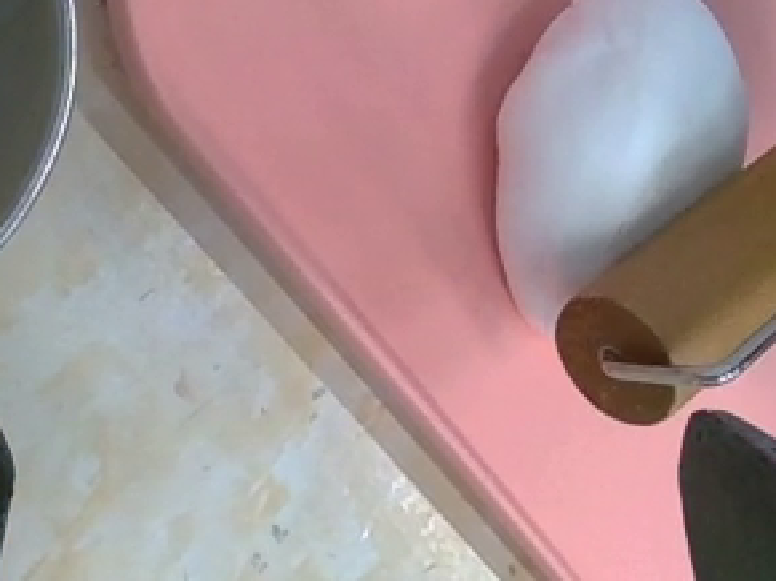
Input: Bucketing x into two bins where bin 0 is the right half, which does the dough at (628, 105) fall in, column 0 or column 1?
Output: Column 0
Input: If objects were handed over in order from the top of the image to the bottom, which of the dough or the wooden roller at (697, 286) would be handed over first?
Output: The dough
